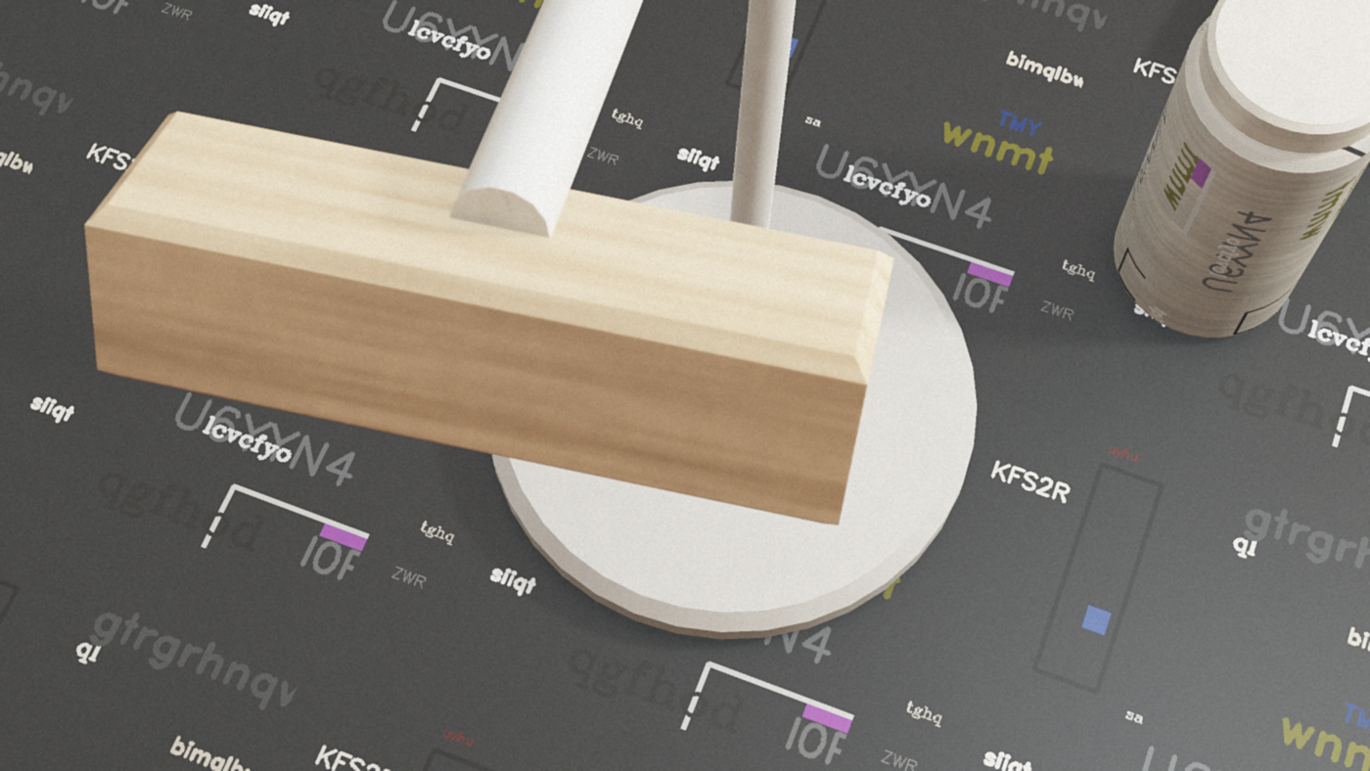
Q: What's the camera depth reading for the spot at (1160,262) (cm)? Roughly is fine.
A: I'd estimate 70 cm.
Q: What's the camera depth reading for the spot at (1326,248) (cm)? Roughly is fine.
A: I'd estimate 74 cm.
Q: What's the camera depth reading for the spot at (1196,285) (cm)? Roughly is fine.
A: I'd estimate 69 cm.
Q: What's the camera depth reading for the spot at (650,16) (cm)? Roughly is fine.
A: I'd estimate 78 cm.
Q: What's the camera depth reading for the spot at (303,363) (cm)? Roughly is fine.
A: I'd estimate 25 cm.
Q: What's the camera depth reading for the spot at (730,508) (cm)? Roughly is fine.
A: I'd estimate 69 cm.
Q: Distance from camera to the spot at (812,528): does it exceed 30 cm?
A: Yes
